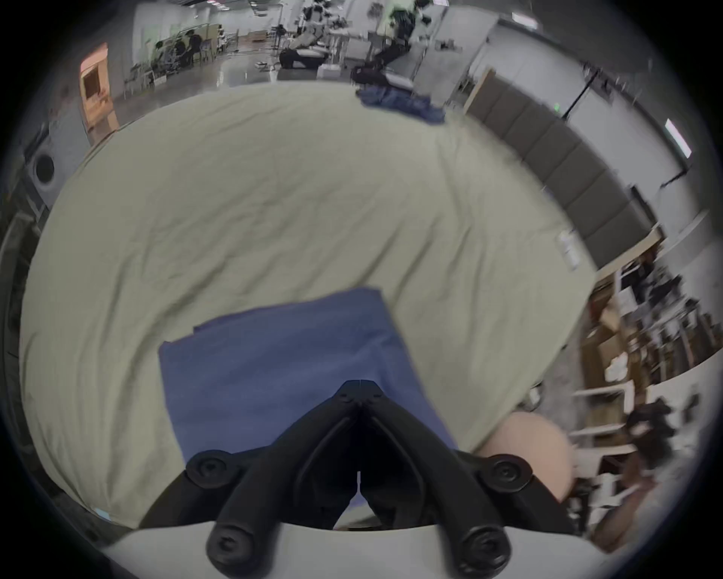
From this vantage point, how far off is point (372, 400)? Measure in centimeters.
Around 8.5 cm.
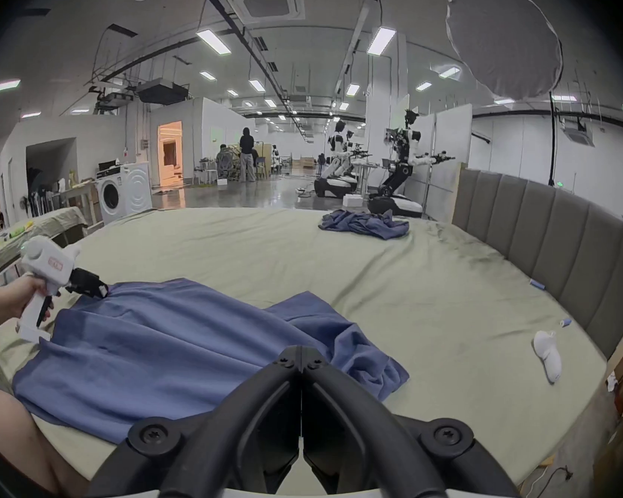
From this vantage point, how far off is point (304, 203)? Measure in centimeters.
Around 368.7 cm.
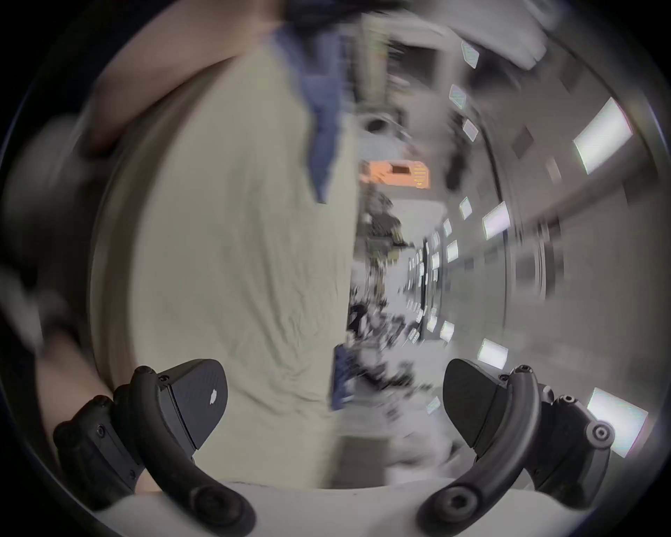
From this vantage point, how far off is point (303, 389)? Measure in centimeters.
Around 42.9 cm.
